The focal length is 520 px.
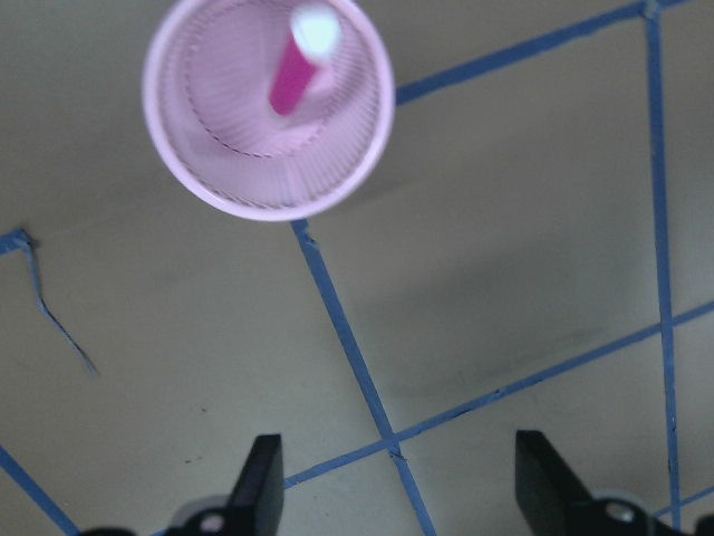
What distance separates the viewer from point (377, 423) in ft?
1.30

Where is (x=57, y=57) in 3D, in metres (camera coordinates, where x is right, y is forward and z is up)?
(-0.149, 0.255, 0.104)

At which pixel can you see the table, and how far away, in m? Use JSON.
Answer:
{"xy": [537, 225], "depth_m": 0.353}

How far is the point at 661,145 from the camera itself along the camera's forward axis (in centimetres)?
34.7

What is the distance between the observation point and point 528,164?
333 millimetres

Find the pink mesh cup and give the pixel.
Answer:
(223, 180)

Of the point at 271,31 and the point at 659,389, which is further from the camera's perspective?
the point at 659,389

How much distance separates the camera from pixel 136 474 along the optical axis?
0.37 metres

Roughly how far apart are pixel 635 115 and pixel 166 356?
0.34 metres

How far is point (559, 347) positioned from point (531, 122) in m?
0.18

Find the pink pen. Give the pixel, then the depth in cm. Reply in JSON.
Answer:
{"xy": [295, 74], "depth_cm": 22.0}

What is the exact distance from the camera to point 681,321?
418mm

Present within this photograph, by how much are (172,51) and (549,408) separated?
382mm

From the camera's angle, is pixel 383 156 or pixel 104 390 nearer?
pixel 383 156

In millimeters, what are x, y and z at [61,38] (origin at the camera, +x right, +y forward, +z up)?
(-145, 252, 112)

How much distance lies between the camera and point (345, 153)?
228mm

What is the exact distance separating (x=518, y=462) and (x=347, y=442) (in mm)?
267

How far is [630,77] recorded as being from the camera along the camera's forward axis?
322 millimetres

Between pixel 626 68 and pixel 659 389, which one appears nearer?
pixel 626 68

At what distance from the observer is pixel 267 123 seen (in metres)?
0.28
